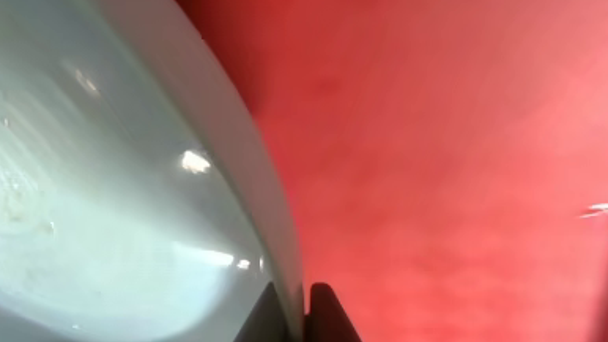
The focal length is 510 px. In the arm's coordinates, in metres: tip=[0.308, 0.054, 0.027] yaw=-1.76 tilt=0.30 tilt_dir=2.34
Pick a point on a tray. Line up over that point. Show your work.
Tray: at (476, 74)
Where the gripper would land: (325, 170)
Offset right in the picture: about 0.029 m
Offset up in the picture: about 0.031 m
Picture right, in the arm's axes = (cos(yaw), sin(yaw)) = (cos(-1.76), sin(-1.76)) = (-0.188, -0.982)
Picture up, in the arm's axes = (-sin(yaw), cos(yaw)) = (0.982, -0.188)
Move = offset right * picture right + offset up * picture up = 0.029 * (-0.188, -0.982) + 0.031 * (0.982, -0.188) = (0.025, -0.034) m
New position = tip + move = (0.308, 0.054) + (0.025, -0.034) = (0.333, 0.020) m
Distance to move = sqrt(0.025^2 + (-0.034)^2) = 0.042 m
Lined up before moving (within 0.02 m)? 0.042 >= 0.02, so no
